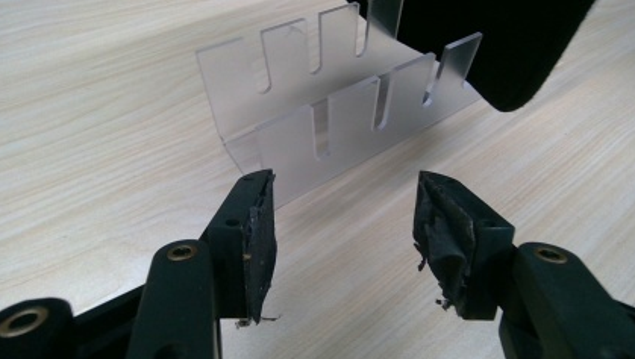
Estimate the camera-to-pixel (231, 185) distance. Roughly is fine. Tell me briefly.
The z-distance from the camera to pixel (231, 185) is 8 in.
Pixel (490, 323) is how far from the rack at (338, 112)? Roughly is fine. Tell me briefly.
As the crow flies, the rack at (338, 112) to pixel (490, 323) is 5 in.
